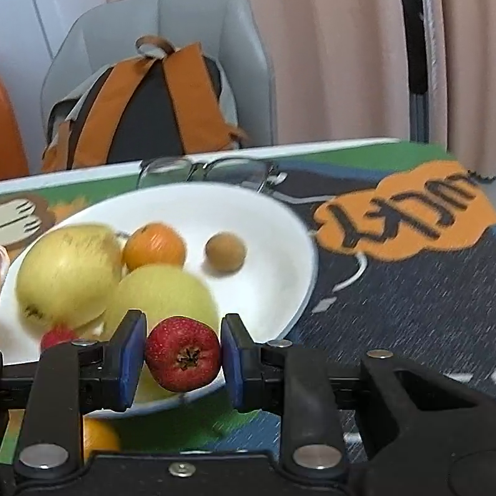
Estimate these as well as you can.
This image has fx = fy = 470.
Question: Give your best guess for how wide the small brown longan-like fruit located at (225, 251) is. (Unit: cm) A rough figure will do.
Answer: Roughly 3 centimeters.

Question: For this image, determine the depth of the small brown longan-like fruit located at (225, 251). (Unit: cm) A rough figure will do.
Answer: It's about 30 centimeters away.

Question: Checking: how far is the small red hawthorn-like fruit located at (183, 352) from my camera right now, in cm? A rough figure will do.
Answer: I'd say 12 centimeters.

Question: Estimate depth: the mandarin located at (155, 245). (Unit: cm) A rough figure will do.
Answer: About 30 centimeters.

